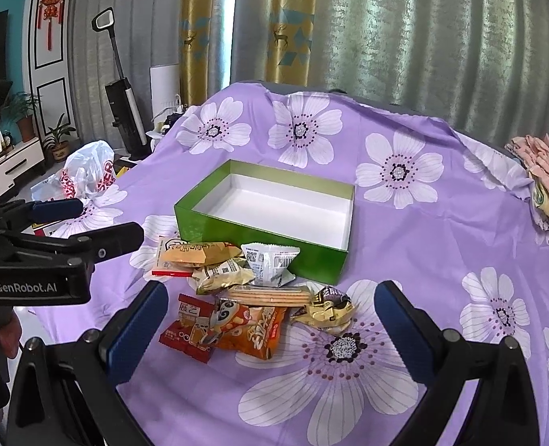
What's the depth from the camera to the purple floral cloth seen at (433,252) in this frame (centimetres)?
40.4cm
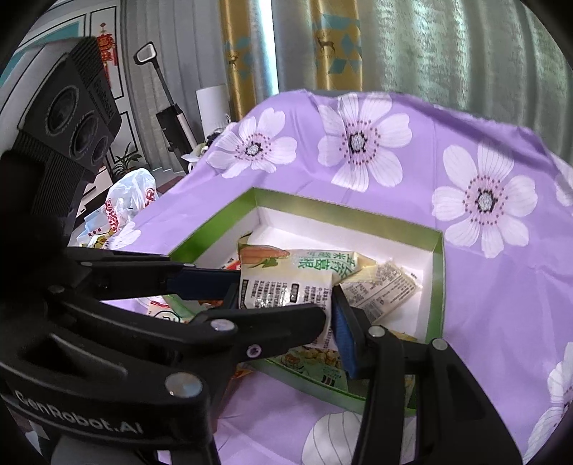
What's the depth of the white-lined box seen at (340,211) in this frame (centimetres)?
26.8cm
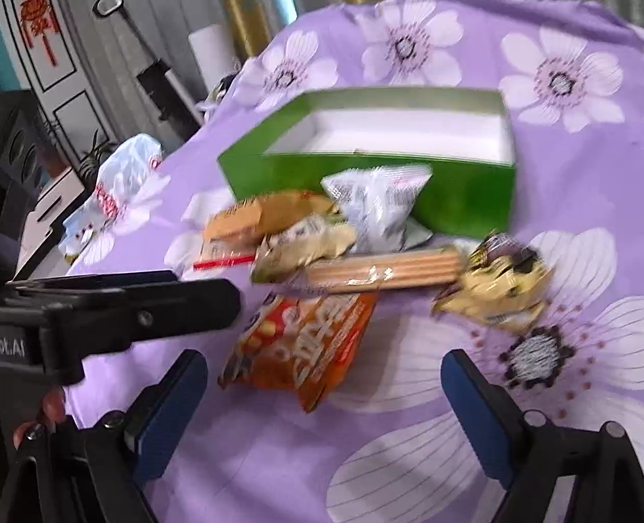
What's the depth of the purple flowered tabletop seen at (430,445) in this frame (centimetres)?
14.0cm
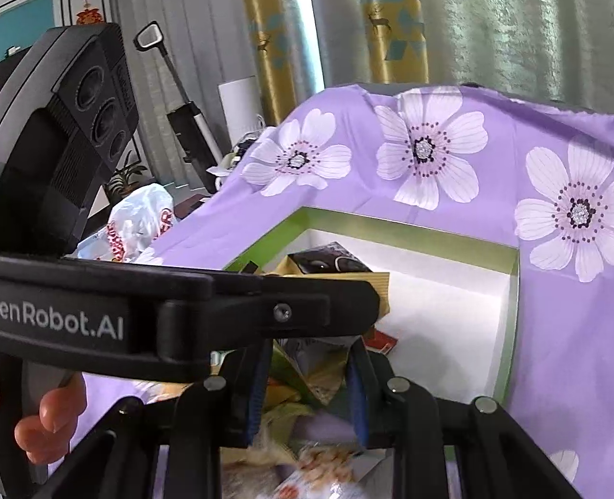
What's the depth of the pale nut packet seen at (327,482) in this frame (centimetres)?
13.2cm
